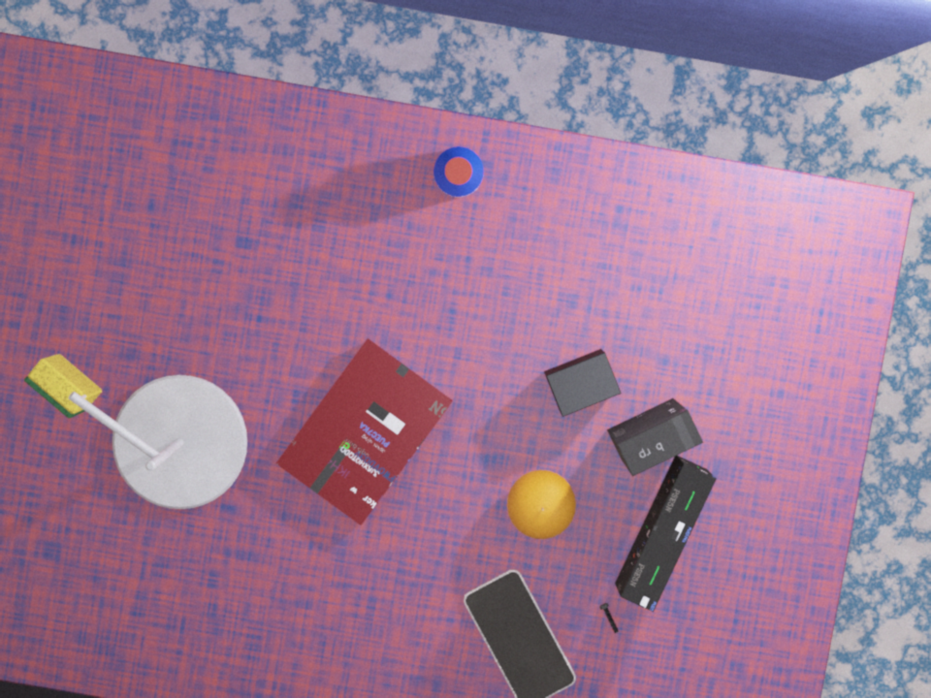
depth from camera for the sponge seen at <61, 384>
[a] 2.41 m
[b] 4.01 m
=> [a]
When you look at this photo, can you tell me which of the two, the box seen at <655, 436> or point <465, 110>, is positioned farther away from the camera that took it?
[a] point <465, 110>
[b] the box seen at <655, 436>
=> [a]
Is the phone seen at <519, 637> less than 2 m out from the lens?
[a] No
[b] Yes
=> [a]
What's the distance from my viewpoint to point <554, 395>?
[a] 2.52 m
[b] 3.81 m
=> [a]
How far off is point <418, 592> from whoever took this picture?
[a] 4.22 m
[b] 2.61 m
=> [b]
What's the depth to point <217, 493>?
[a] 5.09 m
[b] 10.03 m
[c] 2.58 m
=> [c]
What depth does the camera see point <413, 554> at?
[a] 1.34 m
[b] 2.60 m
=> [b]
